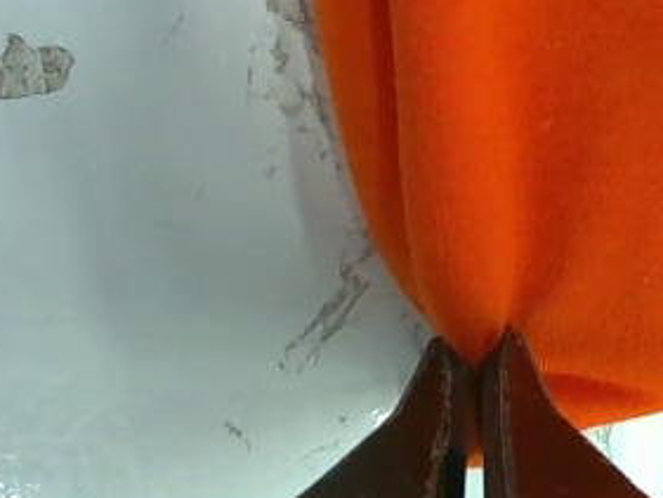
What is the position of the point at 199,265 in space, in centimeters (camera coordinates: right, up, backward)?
(-1.8, -0.2, -13.4)

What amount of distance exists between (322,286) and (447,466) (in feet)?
0.161

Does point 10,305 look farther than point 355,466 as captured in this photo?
Yes

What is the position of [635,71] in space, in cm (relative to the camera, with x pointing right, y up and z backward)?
(4.5, 2.6, -13.2)

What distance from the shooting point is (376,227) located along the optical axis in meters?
0.136

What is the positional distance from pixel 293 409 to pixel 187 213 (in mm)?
38

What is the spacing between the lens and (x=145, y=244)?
0.131 m

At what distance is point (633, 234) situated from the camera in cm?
14.1

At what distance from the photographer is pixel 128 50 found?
11.9 centimetres

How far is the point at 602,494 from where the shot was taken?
0.274 ft

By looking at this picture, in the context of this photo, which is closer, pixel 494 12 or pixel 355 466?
pixel 355 466

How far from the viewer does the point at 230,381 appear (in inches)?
5.66

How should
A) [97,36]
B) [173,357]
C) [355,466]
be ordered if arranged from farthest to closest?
[173,357] → [97,36] → [355,466]

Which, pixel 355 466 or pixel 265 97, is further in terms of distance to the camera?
pixel 265 97

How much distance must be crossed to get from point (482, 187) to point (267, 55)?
0.035m

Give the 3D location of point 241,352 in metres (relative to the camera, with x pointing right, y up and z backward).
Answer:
(-0.013, -0.015, -0.142)

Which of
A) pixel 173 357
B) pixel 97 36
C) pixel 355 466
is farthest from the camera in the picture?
pixel 173 357

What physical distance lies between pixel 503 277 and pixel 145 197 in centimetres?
5.3

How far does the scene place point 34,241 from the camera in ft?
0.419

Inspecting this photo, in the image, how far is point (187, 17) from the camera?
0.119m

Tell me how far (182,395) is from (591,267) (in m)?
0.065

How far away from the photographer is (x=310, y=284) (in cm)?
14.0

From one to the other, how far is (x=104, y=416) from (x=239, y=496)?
2.7 cm
